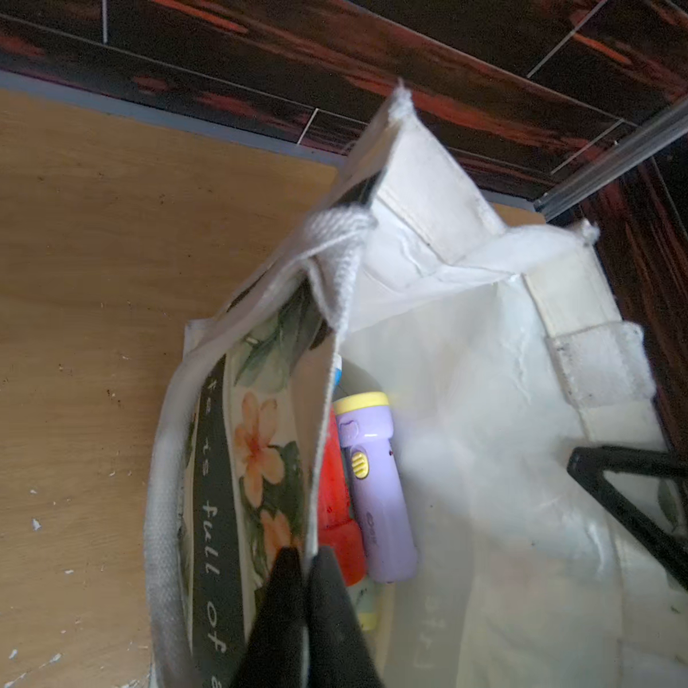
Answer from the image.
Do I correct left or right to get aligned with the tote bag at (466,417)? Tell me briefly.
Answer:
Looks like right.
Along the approach axis only, how far from the fingertips to the tote bag at (466,417) (cm)? No need to be exact. Tell me briefly.
Answer:
Close to 13 cm.
